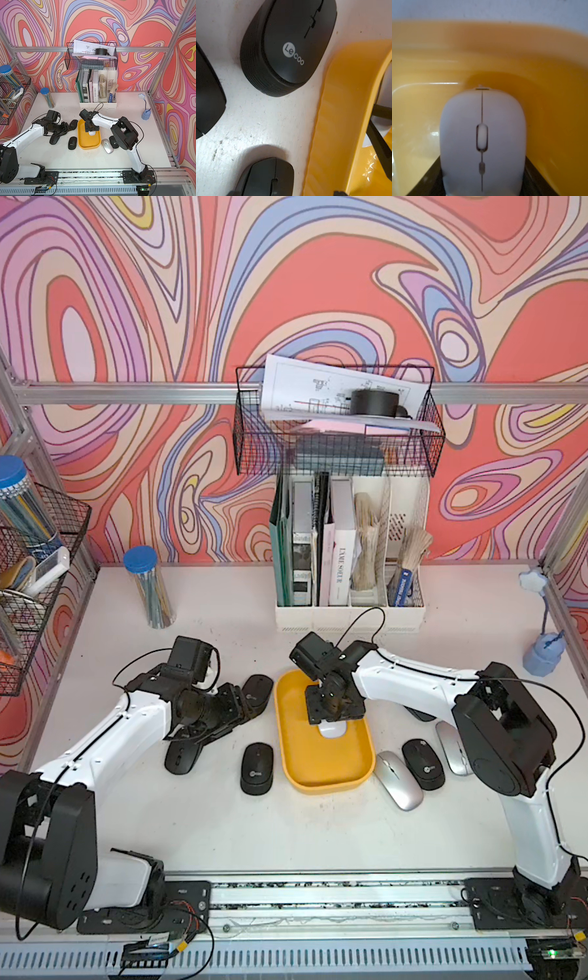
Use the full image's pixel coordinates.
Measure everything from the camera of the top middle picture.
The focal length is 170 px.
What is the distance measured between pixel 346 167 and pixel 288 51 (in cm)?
10.0

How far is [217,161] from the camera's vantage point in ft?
0.470

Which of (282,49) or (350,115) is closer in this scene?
(282,49)

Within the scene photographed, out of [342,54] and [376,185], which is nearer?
[342,54]

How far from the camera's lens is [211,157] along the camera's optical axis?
0.459 feet

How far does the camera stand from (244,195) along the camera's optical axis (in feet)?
0.468

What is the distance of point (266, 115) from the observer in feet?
0.519

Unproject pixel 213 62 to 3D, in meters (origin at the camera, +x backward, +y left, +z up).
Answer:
(-0.124, 0.059, 0.024)

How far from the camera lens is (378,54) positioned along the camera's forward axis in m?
0.139

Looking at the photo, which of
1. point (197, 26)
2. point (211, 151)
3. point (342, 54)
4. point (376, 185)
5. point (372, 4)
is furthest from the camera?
point (376, 185)

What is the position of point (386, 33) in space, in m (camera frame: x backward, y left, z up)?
(-0.222, -0.113, 0.073)

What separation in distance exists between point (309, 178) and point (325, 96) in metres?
0.087

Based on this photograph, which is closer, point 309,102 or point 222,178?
point 222,178

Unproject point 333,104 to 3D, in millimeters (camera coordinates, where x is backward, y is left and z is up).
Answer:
(-166, -36, -6)

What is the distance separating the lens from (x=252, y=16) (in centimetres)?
13.2

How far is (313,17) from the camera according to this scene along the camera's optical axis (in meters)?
0.132

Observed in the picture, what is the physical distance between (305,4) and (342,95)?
76mm

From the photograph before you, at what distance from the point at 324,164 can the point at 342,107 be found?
5.7cm

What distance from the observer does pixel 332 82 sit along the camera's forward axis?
0.554 ft

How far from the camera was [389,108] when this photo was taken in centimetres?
19.1

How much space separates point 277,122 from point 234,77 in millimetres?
58

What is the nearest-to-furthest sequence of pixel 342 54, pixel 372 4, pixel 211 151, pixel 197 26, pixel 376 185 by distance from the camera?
pixel 197 26, pixel 211 151, pixel 342 54, pixel 372 4, pixel 376 185
